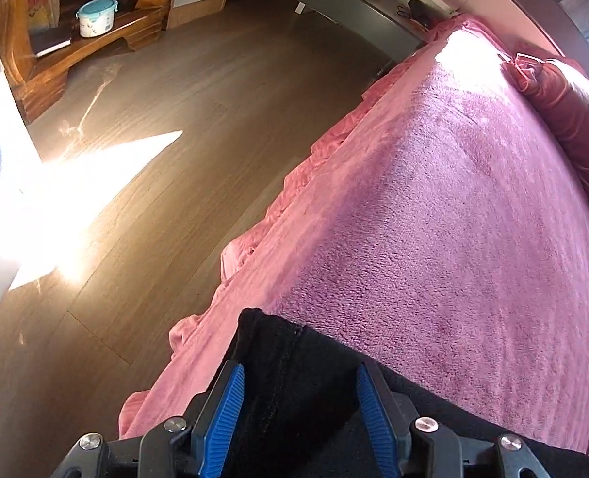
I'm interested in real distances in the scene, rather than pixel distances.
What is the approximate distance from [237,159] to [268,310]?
60.7 cm

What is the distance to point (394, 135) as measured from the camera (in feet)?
0.661

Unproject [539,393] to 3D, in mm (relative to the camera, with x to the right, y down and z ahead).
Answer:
(197, 113, 152)

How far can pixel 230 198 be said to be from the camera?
0.638 meters

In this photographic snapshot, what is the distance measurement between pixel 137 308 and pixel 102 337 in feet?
0.294

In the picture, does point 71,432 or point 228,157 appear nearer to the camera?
point 71,432

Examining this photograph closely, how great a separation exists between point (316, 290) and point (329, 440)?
67 mm

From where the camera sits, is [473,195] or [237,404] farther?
[473,195]

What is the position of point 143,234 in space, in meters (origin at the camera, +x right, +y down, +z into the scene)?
(-0.299, -0.018, 0.541)

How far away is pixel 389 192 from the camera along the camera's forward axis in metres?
0.167

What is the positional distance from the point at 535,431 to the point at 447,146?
0.795ft

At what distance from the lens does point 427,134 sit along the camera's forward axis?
207 mm

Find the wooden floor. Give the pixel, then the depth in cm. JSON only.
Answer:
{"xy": [151, 182], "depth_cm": 58.5}

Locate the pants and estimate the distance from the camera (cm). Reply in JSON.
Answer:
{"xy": [302, 351], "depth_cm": 11.5}

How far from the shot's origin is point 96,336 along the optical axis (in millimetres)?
437

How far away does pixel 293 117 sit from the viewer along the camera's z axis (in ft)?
2.614

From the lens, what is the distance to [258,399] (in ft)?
0.348

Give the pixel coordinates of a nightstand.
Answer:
(355, 2)

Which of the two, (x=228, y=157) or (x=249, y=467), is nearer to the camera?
(x=249, y=467)

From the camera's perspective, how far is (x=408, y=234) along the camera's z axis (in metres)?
0.157
